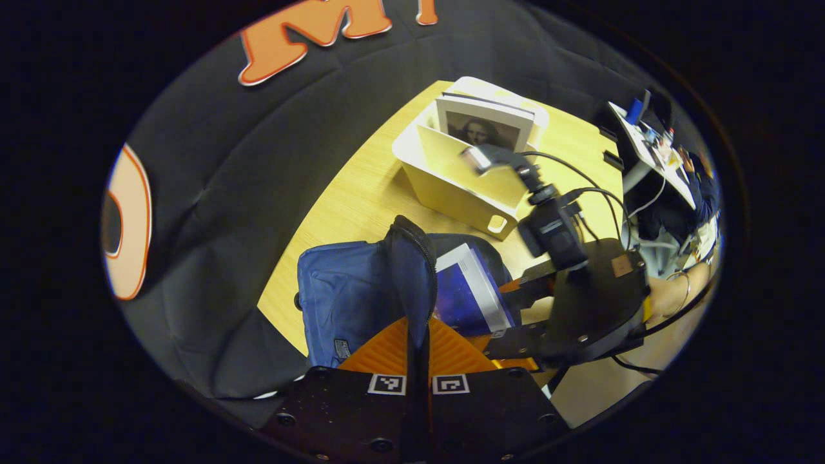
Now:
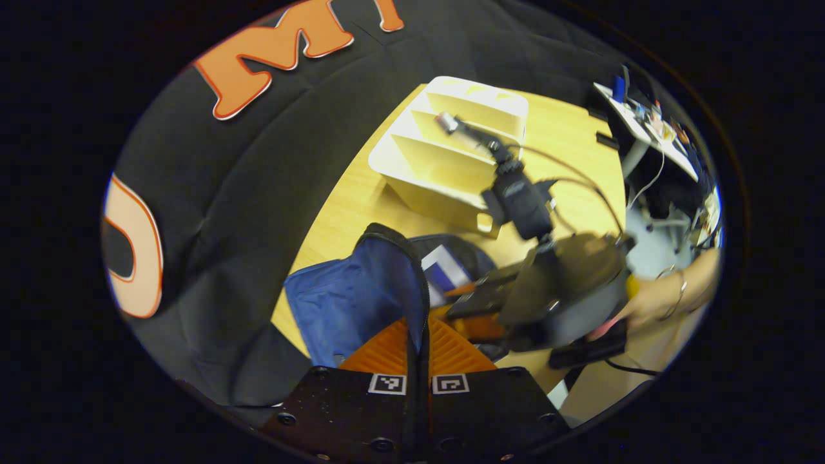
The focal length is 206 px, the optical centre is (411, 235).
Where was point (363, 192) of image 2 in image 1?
[370, 179]
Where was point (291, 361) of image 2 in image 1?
[274, 349]
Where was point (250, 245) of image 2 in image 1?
[247, 224]
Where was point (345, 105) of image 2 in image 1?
[366, 90]
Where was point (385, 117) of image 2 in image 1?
[400, 108]
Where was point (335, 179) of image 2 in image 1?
[342, 164]
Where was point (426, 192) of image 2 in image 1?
[447, 187]
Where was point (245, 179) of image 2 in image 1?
[254, 151]
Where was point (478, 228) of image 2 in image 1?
[488, 228]
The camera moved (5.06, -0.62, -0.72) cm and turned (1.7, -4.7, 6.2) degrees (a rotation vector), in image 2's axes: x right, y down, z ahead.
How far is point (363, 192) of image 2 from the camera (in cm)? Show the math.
Same point in image 1: (370, 179)
Lens distortion: too large to triangulate
Estimated depth ≈ 55.2 cm
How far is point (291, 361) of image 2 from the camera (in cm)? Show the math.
Same point in image 1: (274, 349)
Lens distortion: too large to triangulate
Estimated depth ≈ 49.2 cm
